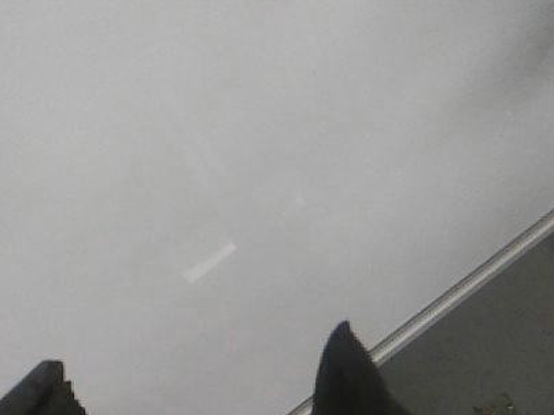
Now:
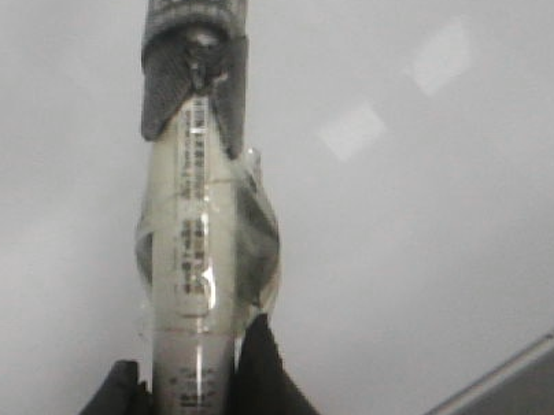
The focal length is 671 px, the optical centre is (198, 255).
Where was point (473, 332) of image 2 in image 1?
[280, 356]
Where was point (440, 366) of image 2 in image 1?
[256, 391]
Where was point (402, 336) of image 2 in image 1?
[221, 357]
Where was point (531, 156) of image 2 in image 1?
[308, 194]
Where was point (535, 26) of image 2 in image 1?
[298, 87]
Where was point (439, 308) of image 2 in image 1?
[250, 330]
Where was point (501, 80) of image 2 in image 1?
[278, 126]
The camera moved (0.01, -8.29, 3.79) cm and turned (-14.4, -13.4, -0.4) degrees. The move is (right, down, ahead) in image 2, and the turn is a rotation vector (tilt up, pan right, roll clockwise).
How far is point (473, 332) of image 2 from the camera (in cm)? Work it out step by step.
Same point in image 1: (280, 356)
Lens distortion: small
Corrected for the turn = (280, 356) rotated by (14.4, 13.4, 0.4) degrees = (447, 188)
Parallax in y = 188 - 332 = -144 px
Pixels from centre = 188 - 255 = -67 px
Depth = (focal length * move down - pixels from centre * move ahead) / parallax = (671 * (-8.29) - (-67) * 3.79) / (-144) = (-5562.59 - (-253.93)) / (-144) = -5308.66 / (-144) = 36.9 cm
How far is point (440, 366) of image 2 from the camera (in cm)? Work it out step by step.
Same point in image 1: (256, 391)
Lens distortion: small
Corrected for the turn = (256, 391) rotated by (14.4, 13.4, 0.4) degrees = (418, 223)
Parallax in y = 223 - 366 = -143 px
Pixels from centre = 223 - 255 = -32 px
Depth = (focal length * move down - pixels from centre * move ahead) / parallax = (671 * (-8.29) - (-32) * 3.79) / (-143) = (-5562.59 - (-121.28)) / (-143) = -5441.31 / (-143) = 38.1 cm
